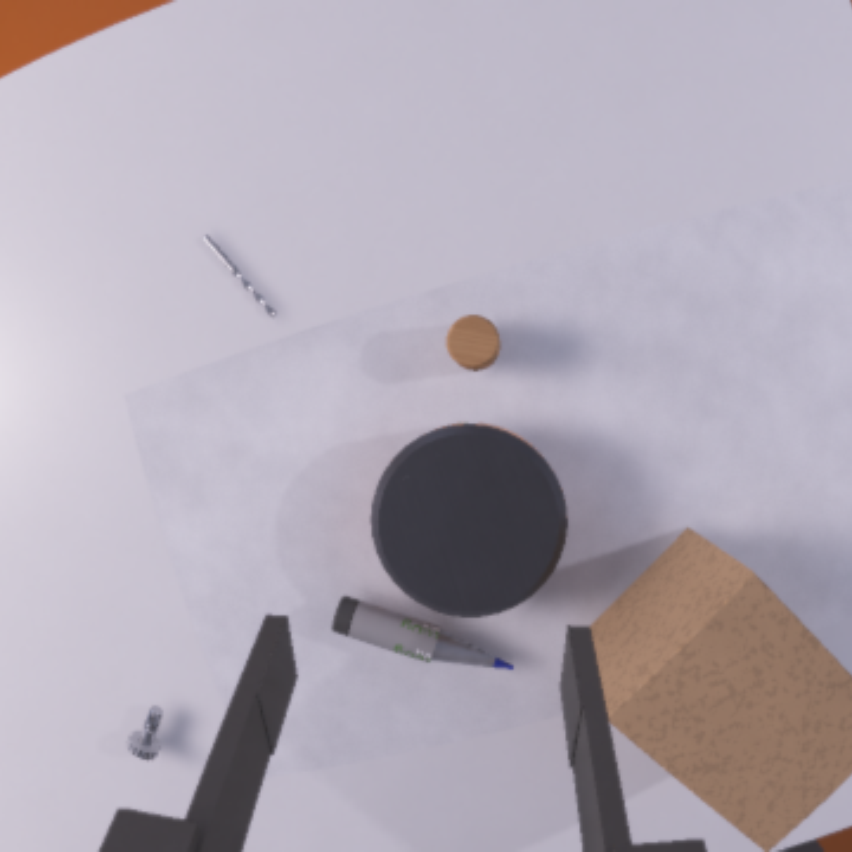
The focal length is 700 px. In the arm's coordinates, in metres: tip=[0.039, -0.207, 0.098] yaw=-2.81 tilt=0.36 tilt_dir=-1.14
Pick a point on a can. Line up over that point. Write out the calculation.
Can: pixel (469, 519)
Spot straight below the gripper: (463, 536)
Error right in the image: about 0.003 m
Error up in the image: about 0.008 m
Image right, in the arm's axes = (cos(yaw), sin(yaw)) = (cos(-2.81), sin(-2.81)) = (-0.946, -0.326)
Image up, in the arm's axes = (-sin(yaw), cos(yaw)) = (0.326, -0.946)
Move = error right * image right + error up * image up = 0.003 * (-0.946, -0.326) + 0.008 * (0.326, -0.946) = (0.000, -0.009) m
New position = tip + move = (0.039, -0.207) + (0.000, -0.009) = (0.039, -0.216) m
Distance to move = sqrt(0.000^2 + (-0.009)^2) = 0.009 m
Lined up before the move (within 0.02 m)? 0.009 < 0.02, so yes
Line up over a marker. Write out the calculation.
Marker: pixel (405, 635)
Spot straight below the gripper: (463, 536)
Error right in the image: about -0.026 m
Error up in the image: about -0.051 m
Image right, in the arm's axes = (cos(yaw), sin(yaw)) = (cos(-2.81), sin(-2.81)) = (-0.946, -0.326)
Image up, in the arm's axes = (-sin(yaw), cos(yaw)) = (0.326, -0.946)
Move = error right * image right + error up * image up = -0.026 * (-0.946, -0.326) + (-0.051) * (0.326, -0.946) = (0.008, 0.057) m
New position = tip + move = (0.039, -0.207) + (0.008, 0.057) = (0.047, -0.150) m
Distance to move = sqrt(0.008^2 + 0.057^2) = 0.058 m
Lined up before the move (within 0.02 m)? 0.058 >= 0.02, so no
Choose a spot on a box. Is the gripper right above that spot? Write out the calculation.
Box: pixel (732, 692)
Spot straight below the gripper: (463, 536)
Error right in the image: about 0.102 m
Error up in the image: about -0.047 m
Image right, in the arm's axes = (cos(yaw), sin(yaw)) = (cos(-2.81), sin(-2.81)) = (-0.946, -0.326)
Image up, in the arm's axes = (-sin(yaw), cos(yaw)) = (0.326, -0.946)
Move = error right * image right + error up * image up = 0.102 * (-0.946, -0.326) + (-0.047) * (0.326, -0.946) = (-0.112, 0.011) m
New position = tip + move = (0.039, -0.207) + (-0.112, 0.011) = (-0.073, -0.196) m
Distance to move = sqrt((-0.112)^2 + 0.011^2) = 0.113 m
Lined up (within 0.02 m)? 0.113 >= 0.02, so no
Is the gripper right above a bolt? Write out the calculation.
Bolt: pixel (147, 737)
Spot straight below the gripper: (463, 536)
Error right in the image: about -0.172 m
Error up in the image: about -0.128 m
Image right, in the arm's axes = (cos(yaw), sin(yaw)) = (cos(-2.81), sin(-2.81)) = (-0.946, -0.326)
Image up, in the arm's axes = (-sin(yaw), cos(yaw)) = (0.326, -0.946)
Move = error right * image right + error up * image up = -0.172 * (-0.946, -0.326) + (-0.128) * (0.326, -0.946) = (0.121, 0.177) m
New position = tip + move = (0.039, -0.207) + (0.121, 0.177) = (0.160, -0.030) m
Distance to move = sqrt(0.121^2 + 0.177^2) = 0.214 m
Lined up (within 0.02 m)? 0.214 >= 0.02, so no
